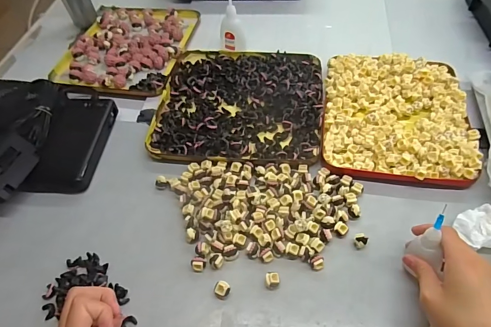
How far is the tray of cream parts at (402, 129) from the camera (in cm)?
49.9
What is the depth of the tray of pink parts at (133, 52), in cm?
62.6
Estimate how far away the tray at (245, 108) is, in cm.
52.3
